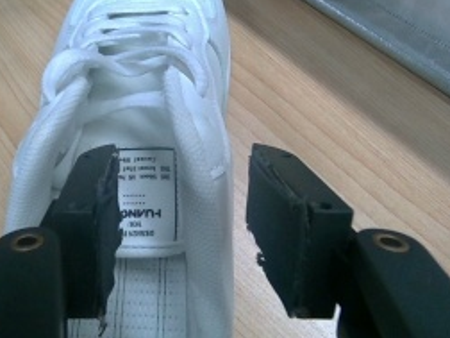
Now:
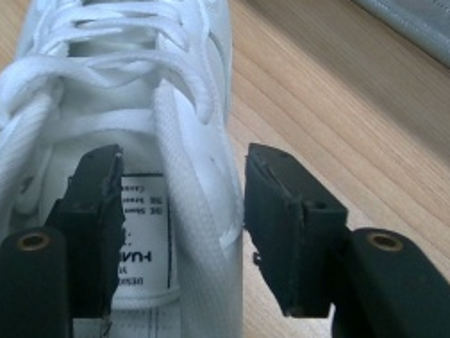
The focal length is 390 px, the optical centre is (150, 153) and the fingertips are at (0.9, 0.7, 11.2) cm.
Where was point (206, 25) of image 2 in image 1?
[206, 34]
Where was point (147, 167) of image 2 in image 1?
[158, 142]
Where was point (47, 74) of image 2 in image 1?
[84, 60]
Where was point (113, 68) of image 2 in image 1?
[132, 63]
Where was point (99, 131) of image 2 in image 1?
[120, 109]
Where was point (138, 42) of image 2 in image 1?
[152, 44]
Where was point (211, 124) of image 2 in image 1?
[207, 97]
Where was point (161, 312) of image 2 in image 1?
[169, 265]
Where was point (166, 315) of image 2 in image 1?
[173, 271]
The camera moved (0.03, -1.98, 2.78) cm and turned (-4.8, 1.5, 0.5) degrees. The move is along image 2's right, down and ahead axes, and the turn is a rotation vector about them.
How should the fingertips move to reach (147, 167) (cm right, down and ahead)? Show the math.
Match in image 1: (158, 142)
Lens distortion: small
Corrected for the turn = (158, 142) rotated by (4.8, -1.5, -0.5) degrees = (148, 109)
Disparity in y = 109 − 167 = -58 px
Pixels from centre = 109 − 153 = -44 px
Depth = (focal length × move down − pixels from centre × move ahead) ÷ disparity = (390 × (-1.98) − (-44) × 2.78) ÷ (-58) = (-772.2 − (-122.32)) ÷ (-58) = -649.88 ÷ (-58) = 11.2 cm
Right of the camera = (x − centre x) × depth ÷ focal length = (147 − 150) × 11.2 ÷ 390 = -0.1 cm
Down from the camera = (y − centre y) × depth ÷ focal length = (167 − 153) × 11.2 ÷ 390 = 0.4 cm
Offset = (right, down, depth) − fingertips = (-0.1, 0.4, 11.2) − (0.9, 0.7, 11.2) = (-1.0, -0.3, 0.0) cm
Would closing now pinch that exact spot? yes
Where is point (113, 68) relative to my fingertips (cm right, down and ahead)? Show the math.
Match in image 1: (132, 63)
Lens distortion: small
Corrected for the turn = (132, 63) rotated by (4.8, -1.5, -0.5) degrees = (120, 28)
Disparity in y = 28 − 68 = -40 px
Pixels from centre = 28 − 153 = -125 px
Depth = (focal length × move down − pixels from centre × move ahead) ÷ disparity = (390 × (-1.98) − (-125) × 2.78) ÷ (-40) = (-772.2 − (-347.5)) ÷ (-40) = -424.7 ÷ (-40) = 10.6 cm
Right of the camera = (x − centre x) × depth ÷ focal length = (113 − 150) × 10.6 ÷ 390 = -1.0 cm
Down from the camera = (y − centre y) × depth ÷ focal length = (68 − 153) × 10.6 ÷ 390 = -2.3 cm
Offset = (right, down, depth) − fingertips = (-1.0, -2.3, 10.6) − (0.9, 0.7, 11.2) = (-1.9, -3.0, -0.6) cm
Would closing now pinch that exact spot? no
